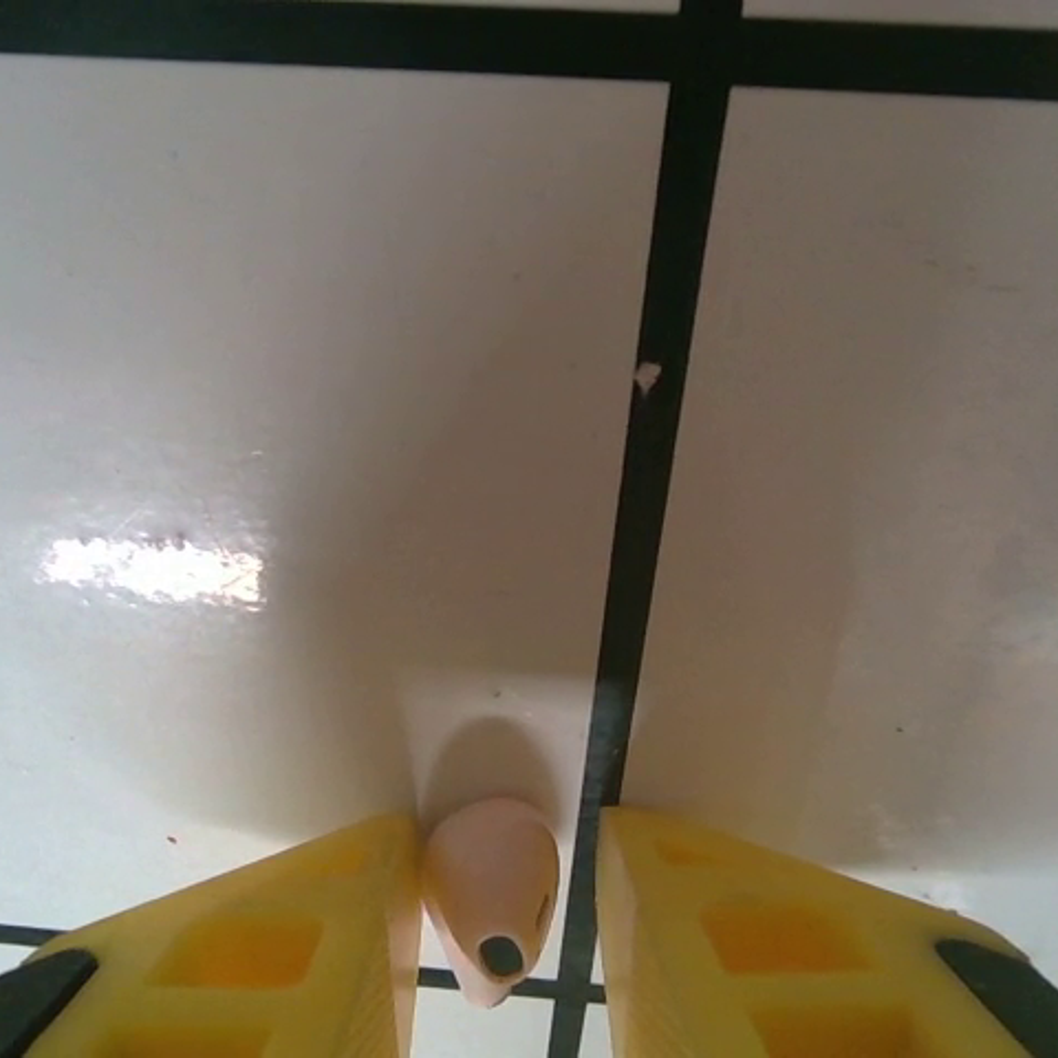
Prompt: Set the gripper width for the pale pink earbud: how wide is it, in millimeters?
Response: approx. 14 millimeters

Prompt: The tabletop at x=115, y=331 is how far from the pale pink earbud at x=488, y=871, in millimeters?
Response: approx. 59 millimeters

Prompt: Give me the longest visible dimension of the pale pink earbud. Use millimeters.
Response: approx. 21 millimeters

